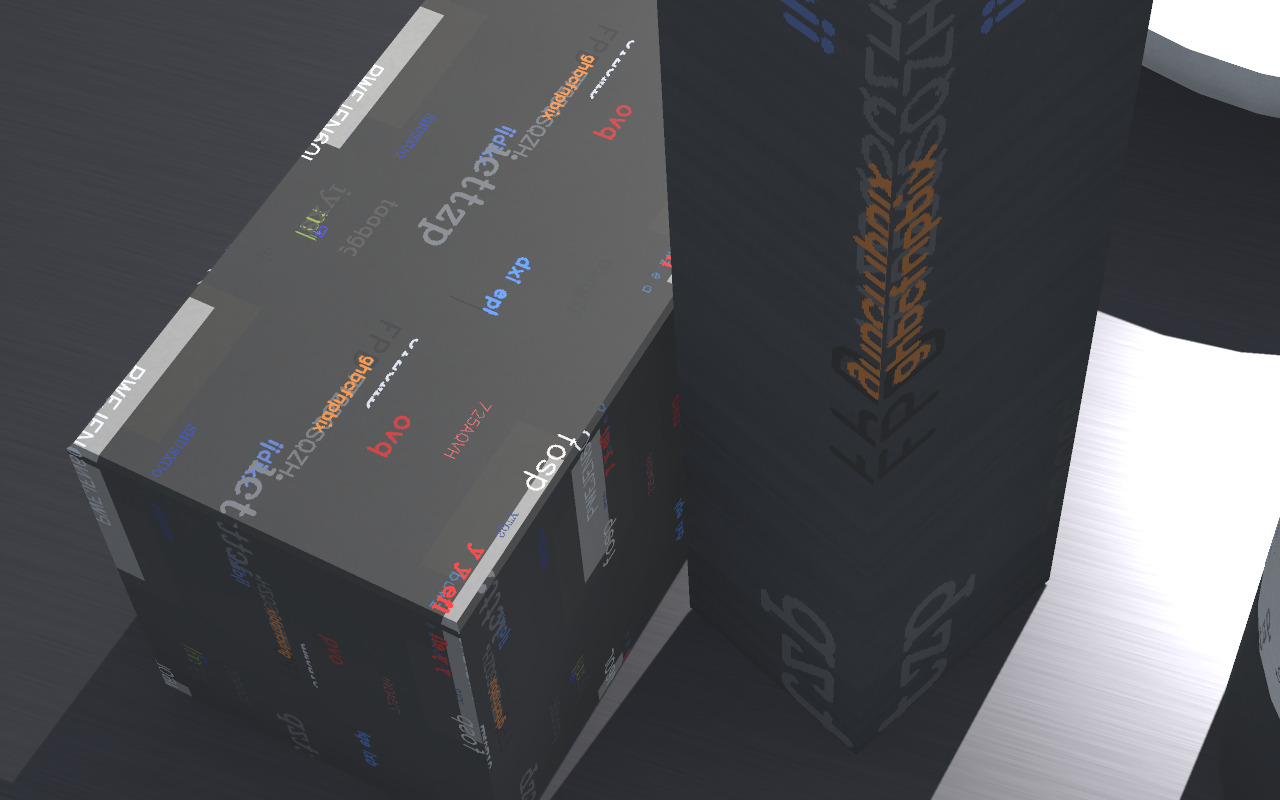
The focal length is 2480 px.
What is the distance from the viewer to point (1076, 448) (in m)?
0.427

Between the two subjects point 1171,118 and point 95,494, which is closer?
point 95,494

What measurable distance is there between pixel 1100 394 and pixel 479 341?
0.423 ft

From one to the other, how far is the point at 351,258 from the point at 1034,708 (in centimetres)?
13.1

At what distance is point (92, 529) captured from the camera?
1.398 ft

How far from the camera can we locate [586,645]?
1.261 feet

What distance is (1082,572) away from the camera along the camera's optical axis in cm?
41.3

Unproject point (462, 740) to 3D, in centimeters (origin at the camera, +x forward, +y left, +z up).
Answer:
(36.0, 2.6, -4.9)

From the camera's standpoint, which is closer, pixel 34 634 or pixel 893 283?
pixel 893 283

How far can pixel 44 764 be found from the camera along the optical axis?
1.315 ft

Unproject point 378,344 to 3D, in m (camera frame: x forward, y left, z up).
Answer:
(0.357, 0.038, 0.008)

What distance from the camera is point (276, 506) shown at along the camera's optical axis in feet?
1.122

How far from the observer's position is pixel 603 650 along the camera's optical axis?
1.291ft

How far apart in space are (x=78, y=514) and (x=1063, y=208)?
19.2 cm

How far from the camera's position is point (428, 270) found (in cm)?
36.4

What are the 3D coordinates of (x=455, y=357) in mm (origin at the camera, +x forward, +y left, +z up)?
(355, 26, 6)

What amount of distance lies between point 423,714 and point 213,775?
0.182 ft

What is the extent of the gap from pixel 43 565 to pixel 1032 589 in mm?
167

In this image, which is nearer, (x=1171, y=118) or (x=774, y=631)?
(x=774, y=631)

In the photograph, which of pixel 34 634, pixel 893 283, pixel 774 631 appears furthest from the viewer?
pixel 34 634

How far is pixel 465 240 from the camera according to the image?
0.367m

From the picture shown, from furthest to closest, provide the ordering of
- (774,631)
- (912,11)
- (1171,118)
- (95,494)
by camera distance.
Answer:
(1171,118)
(774,631)
(95,494)
(912,11)

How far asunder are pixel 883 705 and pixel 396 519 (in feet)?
0.303
